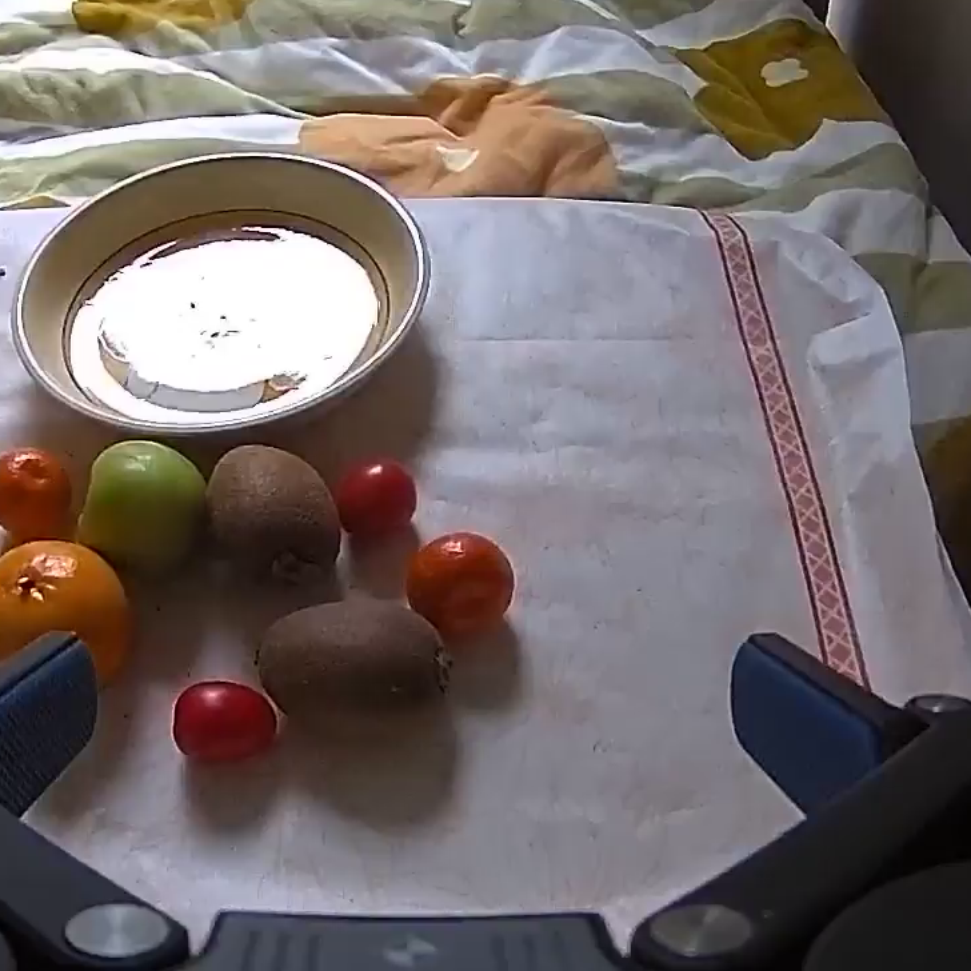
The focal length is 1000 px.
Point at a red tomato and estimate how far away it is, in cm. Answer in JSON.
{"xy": [224, 720], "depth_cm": 32.9}
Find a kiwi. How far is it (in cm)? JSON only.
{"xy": [268, 504], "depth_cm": 36.7}
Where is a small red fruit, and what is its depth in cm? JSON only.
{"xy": [379, 498], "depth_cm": 39.0}
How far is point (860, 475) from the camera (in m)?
0.41
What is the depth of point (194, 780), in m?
0.33
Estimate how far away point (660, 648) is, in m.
0.37
